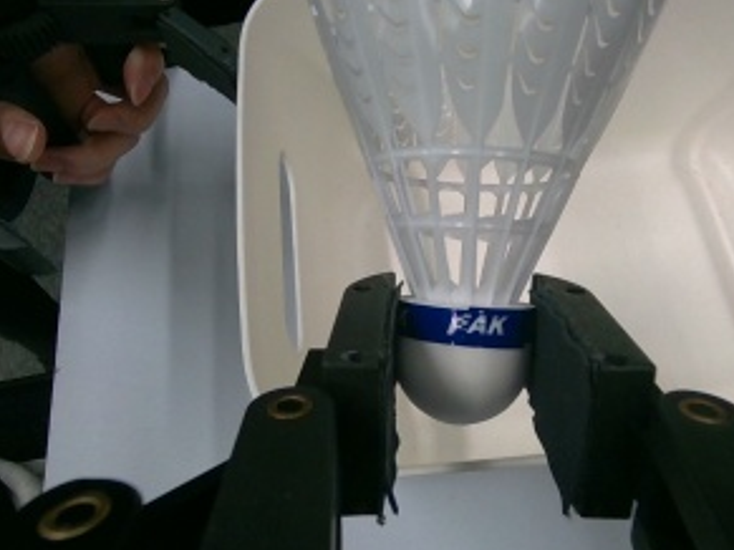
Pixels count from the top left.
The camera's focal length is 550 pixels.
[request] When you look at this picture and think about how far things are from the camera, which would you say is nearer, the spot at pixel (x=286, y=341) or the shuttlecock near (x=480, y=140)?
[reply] shuttlecock near (x=480, y=140)
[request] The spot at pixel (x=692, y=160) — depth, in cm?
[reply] 31.0
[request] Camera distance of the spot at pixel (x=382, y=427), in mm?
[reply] 73
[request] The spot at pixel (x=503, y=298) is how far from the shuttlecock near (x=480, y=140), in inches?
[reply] 1.0
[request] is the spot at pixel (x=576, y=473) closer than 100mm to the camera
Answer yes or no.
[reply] Yes
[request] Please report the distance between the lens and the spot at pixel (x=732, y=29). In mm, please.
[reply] 247
